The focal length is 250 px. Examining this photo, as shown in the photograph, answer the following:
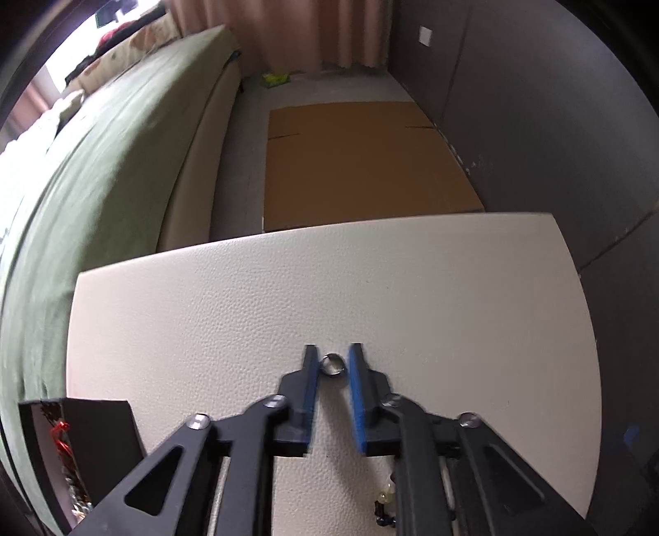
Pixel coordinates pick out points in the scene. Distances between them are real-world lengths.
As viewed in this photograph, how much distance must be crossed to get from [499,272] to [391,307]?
0.079 m

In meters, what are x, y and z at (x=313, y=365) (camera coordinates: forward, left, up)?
(0.103, 0.008, -0.033)

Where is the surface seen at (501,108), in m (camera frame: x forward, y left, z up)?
(0.448, -0.467, 0.490)

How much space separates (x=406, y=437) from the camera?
0.061 metres

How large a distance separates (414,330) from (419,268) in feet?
0.121

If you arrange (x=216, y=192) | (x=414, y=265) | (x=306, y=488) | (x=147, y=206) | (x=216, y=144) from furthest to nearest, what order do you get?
(x=216, y=192)
(x=216, y=144)
(x=147, y=206)
(x=414, y=265)
(x=306, y=488)

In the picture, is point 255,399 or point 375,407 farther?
point 255,399

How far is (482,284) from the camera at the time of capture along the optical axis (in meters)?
0.137

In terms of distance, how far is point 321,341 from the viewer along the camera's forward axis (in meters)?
0.131

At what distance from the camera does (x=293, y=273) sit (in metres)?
0.145

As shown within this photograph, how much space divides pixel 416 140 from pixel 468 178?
0.245 m

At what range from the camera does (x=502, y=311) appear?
13.0cm

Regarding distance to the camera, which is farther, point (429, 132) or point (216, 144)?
point (429, 132)

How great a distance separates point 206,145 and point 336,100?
689 mm

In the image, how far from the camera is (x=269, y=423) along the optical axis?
6.9cm

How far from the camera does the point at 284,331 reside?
133mm

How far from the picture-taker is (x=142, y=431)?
11.0cm
